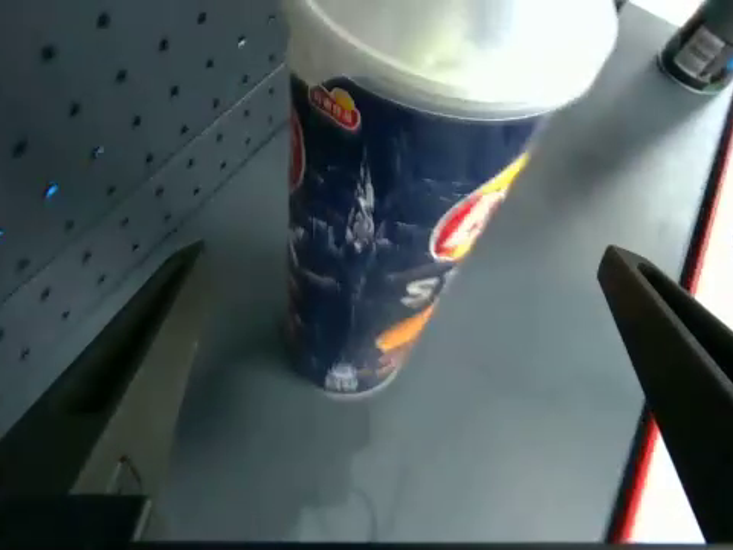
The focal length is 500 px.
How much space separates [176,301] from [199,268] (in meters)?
0.015

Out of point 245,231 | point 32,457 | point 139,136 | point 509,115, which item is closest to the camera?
point 32,457

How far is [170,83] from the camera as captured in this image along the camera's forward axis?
0.232 m

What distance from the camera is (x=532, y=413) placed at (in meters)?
0.264

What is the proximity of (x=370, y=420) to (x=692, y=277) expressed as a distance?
0.236m

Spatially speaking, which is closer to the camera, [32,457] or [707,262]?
[32,457]

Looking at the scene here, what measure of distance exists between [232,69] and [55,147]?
107mm

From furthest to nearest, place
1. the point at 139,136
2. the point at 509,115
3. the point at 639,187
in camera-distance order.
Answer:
the point at 639,187, the point at 139,136, the point at 509,115

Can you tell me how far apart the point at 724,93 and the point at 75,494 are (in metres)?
0.540

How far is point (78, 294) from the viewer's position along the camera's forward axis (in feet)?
0.810

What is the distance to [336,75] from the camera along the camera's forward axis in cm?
9.5

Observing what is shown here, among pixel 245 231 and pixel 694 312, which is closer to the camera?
pixel 694 312

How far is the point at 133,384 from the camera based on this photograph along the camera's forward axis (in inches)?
3.31

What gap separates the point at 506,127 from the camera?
95 mm

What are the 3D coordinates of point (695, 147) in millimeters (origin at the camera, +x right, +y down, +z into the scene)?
(258, -100, 391)

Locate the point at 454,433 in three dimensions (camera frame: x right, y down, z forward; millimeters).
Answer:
(45, 81, 255)

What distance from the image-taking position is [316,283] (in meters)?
0.164

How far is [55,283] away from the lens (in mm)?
230

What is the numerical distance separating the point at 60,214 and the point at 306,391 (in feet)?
0.453

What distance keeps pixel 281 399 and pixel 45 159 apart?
148mm

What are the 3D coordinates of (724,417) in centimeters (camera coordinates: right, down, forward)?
(5.8, 2.3, 8.0)

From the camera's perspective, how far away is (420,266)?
14.0 centimetres

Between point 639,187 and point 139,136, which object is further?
point 639,187
